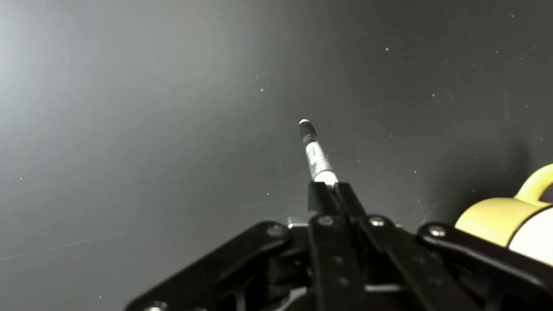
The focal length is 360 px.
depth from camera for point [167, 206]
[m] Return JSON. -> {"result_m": 0.338}
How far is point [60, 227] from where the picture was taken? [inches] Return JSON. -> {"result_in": 13.1}
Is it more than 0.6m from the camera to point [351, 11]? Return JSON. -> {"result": false}
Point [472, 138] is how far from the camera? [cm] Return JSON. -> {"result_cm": 34.8}
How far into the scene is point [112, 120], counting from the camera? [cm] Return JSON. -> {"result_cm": 33.5}
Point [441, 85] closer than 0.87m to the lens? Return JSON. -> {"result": true}
